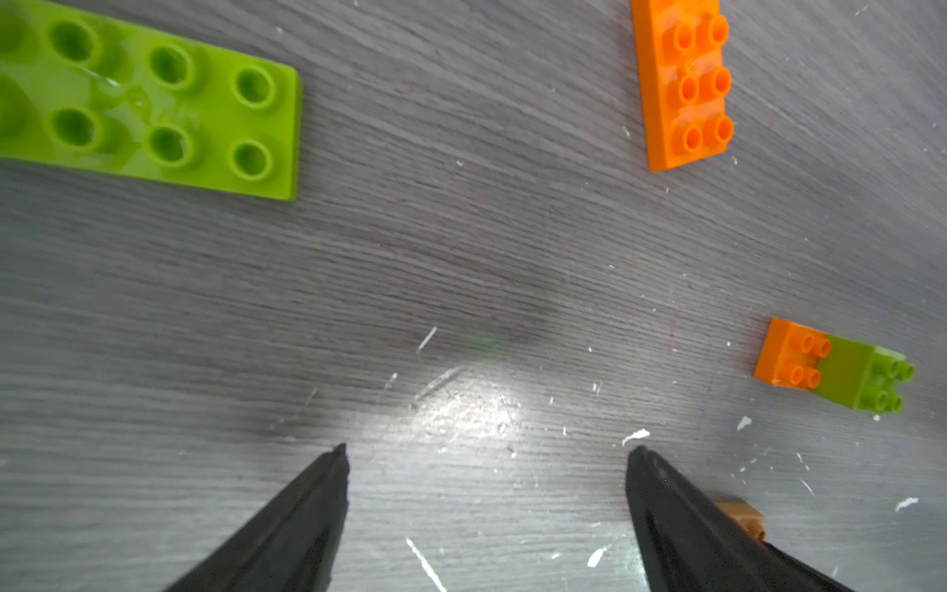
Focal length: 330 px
[request] Dragging the lime green plate @ (155, 102) to the right in the image: toward the centre or away from the centre?
[reply] toward the centre
[request] To blur out the lime green plate @ (155, 102) for privacy, which half of the image should I blur, left or right?
[reply] left
